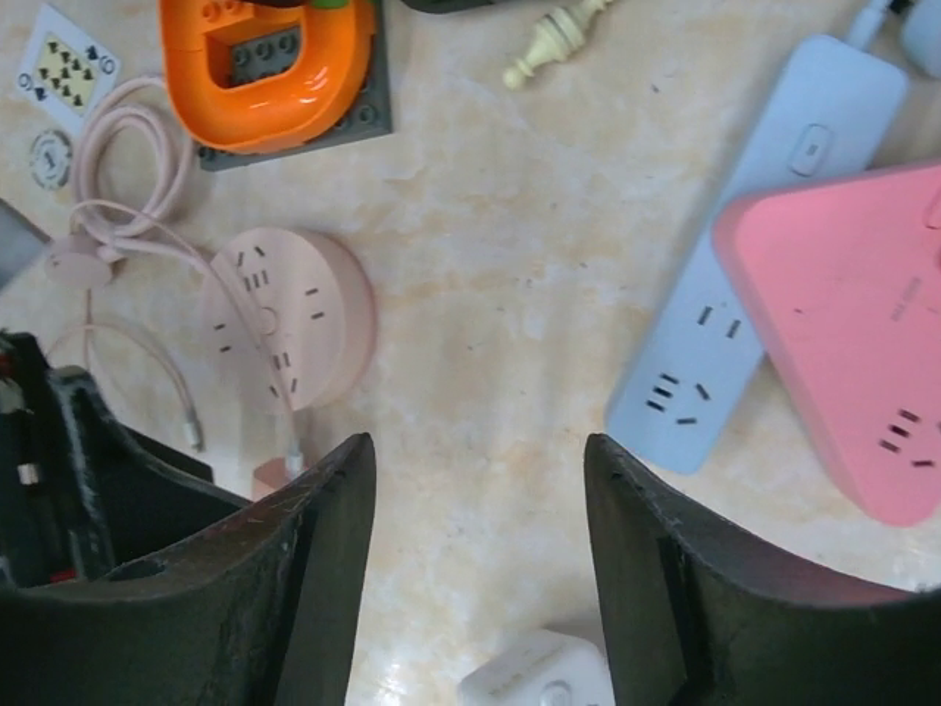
The gap from the gripper tips to the socket at pixel (906, 356) is around 163 mm.
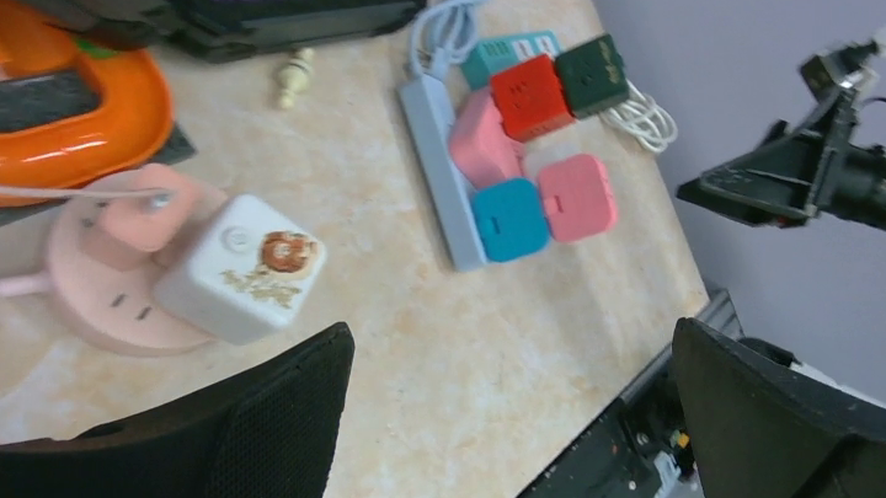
The gap from the gripper tips to the green cube is around 381 mm.
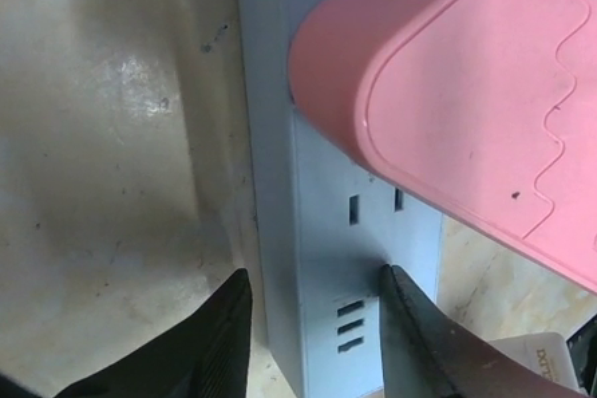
The gap from the gripper tips to the grey-white power strip is around 24 mm.
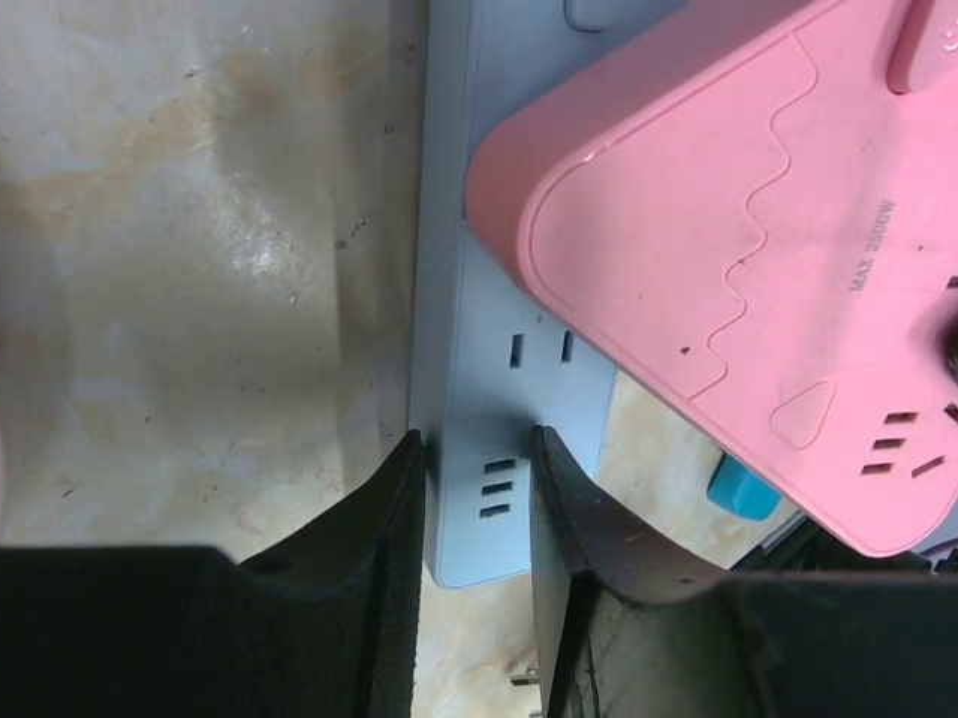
The gap from the gripper tips to the pink charger at pixel (810, 172) is around 87 mm.
